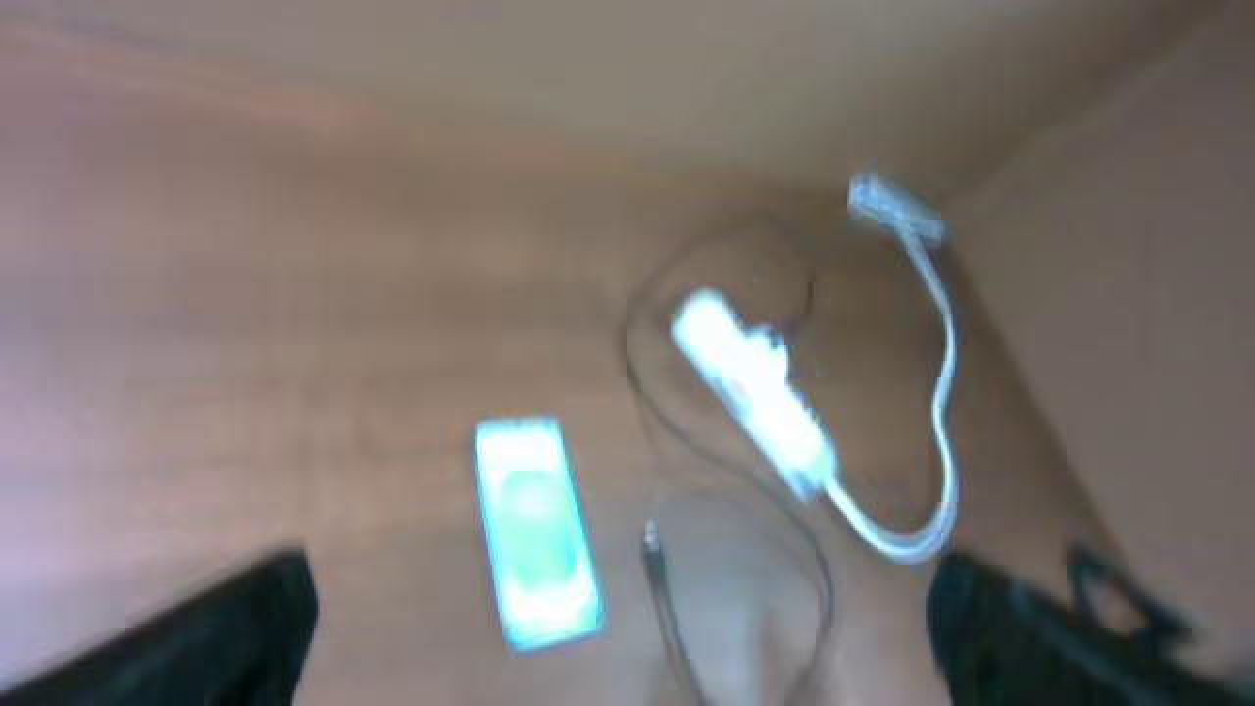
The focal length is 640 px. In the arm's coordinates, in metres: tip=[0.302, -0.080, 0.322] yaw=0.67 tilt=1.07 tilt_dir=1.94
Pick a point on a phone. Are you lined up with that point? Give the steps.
Phone: at (534, 530)
Going straight down, the gripper lands at: (334, 689)
Offset right in the picture ≈ 0.109 m
Offset up in the picture ≈ 0.105 m
Picture right, in the arm's axes = (cos(yaw), sin(yaw)) = (cos(0.67), sin(0.67)) = (0.784, 0.621)
Picture up, in the arm's axes = (-sin(yaw), cos(yaw)) = (-0.621, 0.784)
Move = offset right × picture right + offset up × picture up = 0.109 × (0.784, 0.621) + 0.105 × (-0.621, 0.784) = (0.020, 0.150) m
Target = tip + move = (0.302, -0.080) + (0.020, 0.150) = (0.322, 0.070) m
Length of the move = √(0.020² + 0.150²) = 0.151 m
Lined up (within 0.02 m)? 0.151 ≥ 0.02, so no
